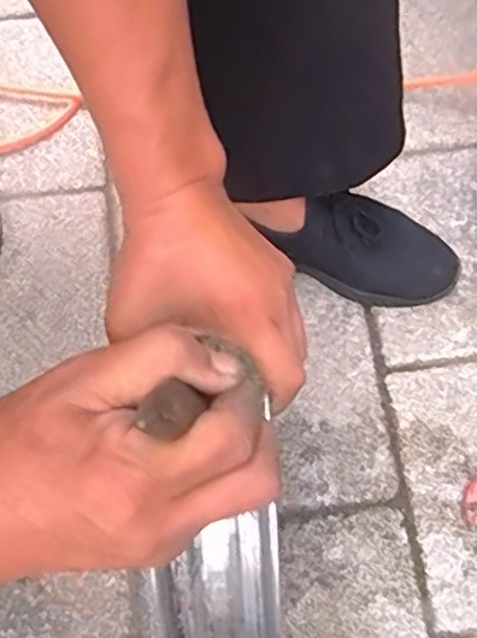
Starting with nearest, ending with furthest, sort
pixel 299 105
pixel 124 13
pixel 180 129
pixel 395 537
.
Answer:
pixel 124 13 < pixel 180 129 < pixel 299 105 < pixel 395 537

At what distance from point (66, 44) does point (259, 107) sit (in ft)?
0.709

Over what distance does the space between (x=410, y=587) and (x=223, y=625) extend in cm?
24.3

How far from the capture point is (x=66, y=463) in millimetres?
256

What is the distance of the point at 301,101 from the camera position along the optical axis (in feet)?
1.762

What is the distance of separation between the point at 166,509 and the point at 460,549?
0.422 meters

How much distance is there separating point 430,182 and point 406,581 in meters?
0.422

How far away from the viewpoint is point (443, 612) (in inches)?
22.24

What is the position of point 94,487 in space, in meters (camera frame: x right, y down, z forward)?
(-0.053, 0.062, 0.248)

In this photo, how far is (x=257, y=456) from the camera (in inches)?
10.75

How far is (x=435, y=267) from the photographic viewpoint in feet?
2.234

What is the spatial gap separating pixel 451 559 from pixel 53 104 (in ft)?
2.117

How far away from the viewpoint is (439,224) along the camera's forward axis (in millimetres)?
737

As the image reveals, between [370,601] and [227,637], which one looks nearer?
[227,637]

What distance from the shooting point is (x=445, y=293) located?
69.2 centimetres

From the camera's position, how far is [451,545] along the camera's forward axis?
589 mm

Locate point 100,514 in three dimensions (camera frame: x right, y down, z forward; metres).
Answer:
(-0.051, 0.072, 0.249)

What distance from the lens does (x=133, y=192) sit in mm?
387

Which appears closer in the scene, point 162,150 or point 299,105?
point 162,150

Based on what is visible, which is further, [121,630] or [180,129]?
[121,630]

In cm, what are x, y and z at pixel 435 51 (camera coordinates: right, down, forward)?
(23.1, -30.9, 83.2)

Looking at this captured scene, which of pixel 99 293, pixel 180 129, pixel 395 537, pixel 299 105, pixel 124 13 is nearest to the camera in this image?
pixel 124 13

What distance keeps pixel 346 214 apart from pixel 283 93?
13.8 cm
